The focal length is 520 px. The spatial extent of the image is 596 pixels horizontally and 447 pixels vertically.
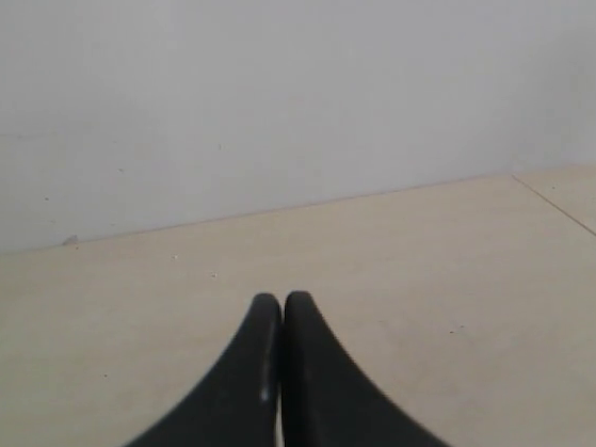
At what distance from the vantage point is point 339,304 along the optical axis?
1.649 ft

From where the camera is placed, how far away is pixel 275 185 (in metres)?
0.699

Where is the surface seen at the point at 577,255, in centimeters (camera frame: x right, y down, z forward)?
(27.6, 3.1, 53.3)

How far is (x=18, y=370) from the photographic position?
47.0 cm

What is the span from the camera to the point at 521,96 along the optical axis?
0.671 m

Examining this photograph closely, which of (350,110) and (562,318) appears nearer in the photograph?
(562,318)

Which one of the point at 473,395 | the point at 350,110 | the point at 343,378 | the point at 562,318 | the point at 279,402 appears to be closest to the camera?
the point at 343,378

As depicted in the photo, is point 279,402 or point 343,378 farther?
point 279,402

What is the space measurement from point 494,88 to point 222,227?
389mm

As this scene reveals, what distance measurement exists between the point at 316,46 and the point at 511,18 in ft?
0.765

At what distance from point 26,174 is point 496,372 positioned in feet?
1.884

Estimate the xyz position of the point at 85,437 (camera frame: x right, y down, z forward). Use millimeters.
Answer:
(-154, 155, 392)

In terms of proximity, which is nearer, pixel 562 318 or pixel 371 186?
pixel 562 318

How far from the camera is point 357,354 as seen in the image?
43.8cm

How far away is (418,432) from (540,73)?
688mm

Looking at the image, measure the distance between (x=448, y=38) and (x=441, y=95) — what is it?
0.070 meters

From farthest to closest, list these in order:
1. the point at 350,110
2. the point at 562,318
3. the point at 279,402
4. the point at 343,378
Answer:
the point at 350,110 > the point at 562,318 > the point at 279,402 > the point at 343,378

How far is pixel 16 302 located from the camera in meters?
0.577

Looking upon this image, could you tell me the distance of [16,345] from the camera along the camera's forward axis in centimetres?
50.5

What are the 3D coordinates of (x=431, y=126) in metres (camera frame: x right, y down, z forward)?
(0.173, -0.126, 0.680)

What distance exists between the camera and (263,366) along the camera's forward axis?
8.7 cm

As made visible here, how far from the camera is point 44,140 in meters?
0.636

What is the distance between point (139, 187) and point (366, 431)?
65.1cm
